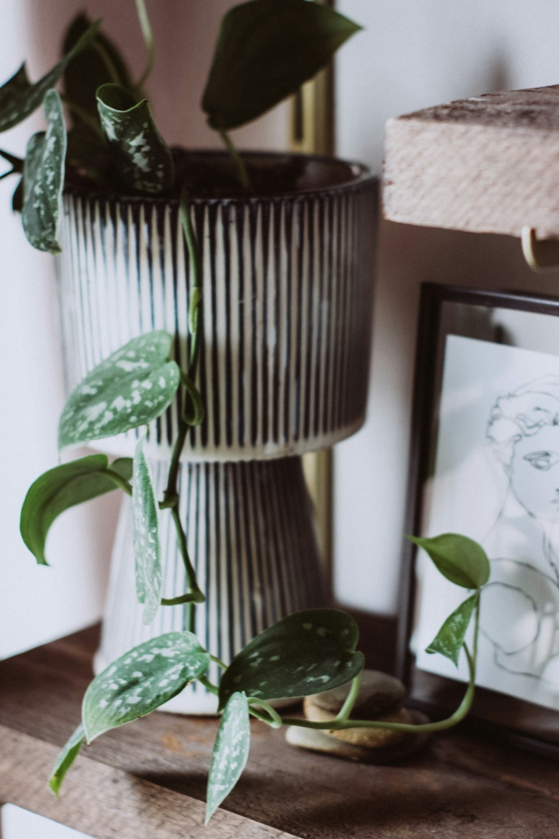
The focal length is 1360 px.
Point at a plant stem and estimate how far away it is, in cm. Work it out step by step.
Position in the image: (183, 432)
Edge pixels: (183, 191), (189, 630)
Size in pixels = sqrt((189 - 183)**2 + (630 - 191)**2) = 439 px
Real size ~ 18.9 cm
Distance from the camera = focal length * real size / size in pixels = 1360 * 18.9 / 439 = 58.6 cm
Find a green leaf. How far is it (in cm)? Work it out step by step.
Position in the image: (147, 537)
Edge pixels: (140, 439), (150, 622)
Size in pixels = sqrt((150 - 140)**2 + (622 - 439)**2) = 183 px
Real size ~ 7.2 cm
Distance from the camera = focal length * real size / size in pixels = 1360 * 7.2 / 183 = 53.5 cm
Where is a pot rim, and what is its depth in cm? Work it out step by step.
Position in the image: (256, 197)
Edge pixels: (65, 194), (374, 174)
Size in pixels = sqrt((374 - 65)**2 + (194 - 174)**2) = 310 px
Real size ~ 13.8 cm
Distance from the camera = focal length * real size / size in pixels = 1360 * 13.8 / 310 = 60.5 cm
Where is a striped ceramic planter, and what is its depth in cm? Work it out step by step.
Position in the image: (242, 375)
Edge pixels: (209, 152), (209, 706)
Size in pixels = 706 - 152 = 554 px
Real size ~ 24.9 cm
Distance from the camera = focal length * real size / size in pixels = 1360 * 24.9 / 554 = 61.1 cm
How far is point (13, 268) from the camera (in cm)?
75.0
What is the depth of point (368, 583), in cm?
78.8
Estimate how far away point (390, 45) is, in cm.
68.4
